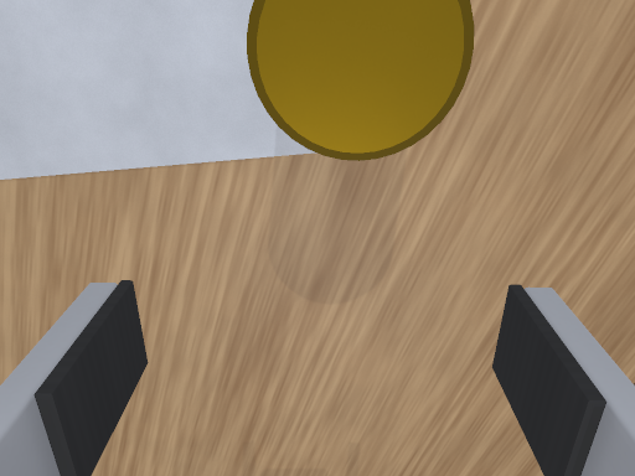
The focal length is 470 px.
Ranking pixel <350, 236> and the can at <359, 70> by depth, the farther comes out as pixel <350, 236>.
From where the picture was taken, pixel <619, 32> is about 24.5 cm away.
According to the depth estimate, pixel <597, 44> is 24.7 cm from the camera.
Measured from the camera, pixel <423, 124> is 16.1 cm away.
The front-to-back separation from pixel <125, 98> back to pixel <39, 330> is 8.2 cm.
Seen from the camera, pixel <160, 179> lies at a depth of 29.5 cm.
